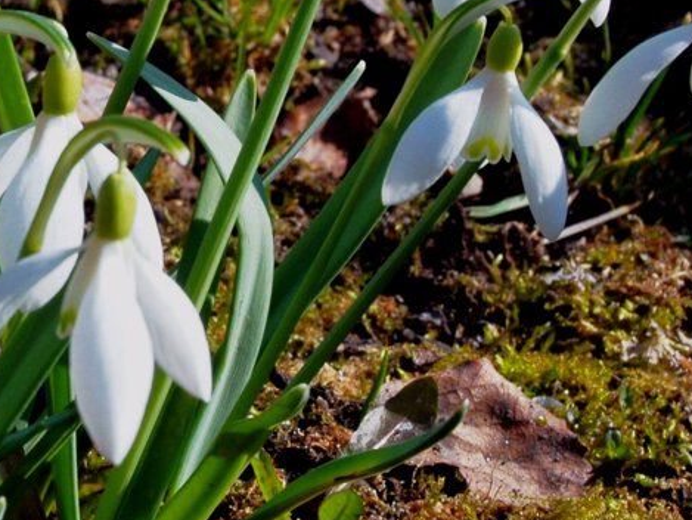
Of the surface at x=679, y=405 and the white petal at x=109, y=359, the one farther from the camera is the surface at x=679, y=405.
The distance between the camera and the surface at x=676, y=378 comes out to 17.7 inches.
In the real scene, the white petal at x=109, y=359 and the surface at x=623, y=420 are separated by 7.5 inches, point to point.
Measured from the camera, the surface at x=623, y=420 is 17.1 inches away.
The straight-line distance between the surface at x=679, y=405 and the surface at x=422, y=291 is 2.4 inches.
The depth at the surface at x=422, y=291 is 18.9 inches.
